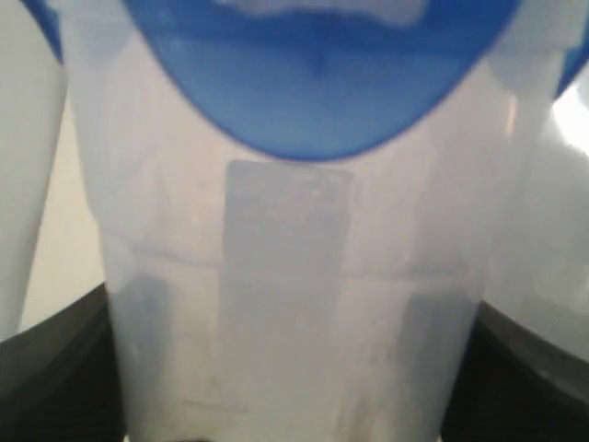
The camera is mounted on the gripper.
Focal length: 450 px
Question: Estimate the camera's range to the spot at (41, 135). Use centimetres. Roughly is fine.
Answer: roughly 43 cm

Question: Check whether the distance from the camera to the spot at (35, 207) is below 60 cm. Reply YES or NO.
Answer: YES

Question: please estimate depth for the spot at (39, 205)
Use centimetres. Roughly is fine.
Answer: roughly 42 cm

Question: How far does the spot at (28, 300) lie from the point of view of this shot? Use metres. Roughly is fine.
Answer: roughly 0.41 m

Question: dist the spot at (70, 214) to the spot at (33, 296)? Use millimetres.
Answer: roughly 85 mm

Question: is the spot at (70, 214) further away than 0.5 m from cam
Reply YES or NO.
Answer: NO

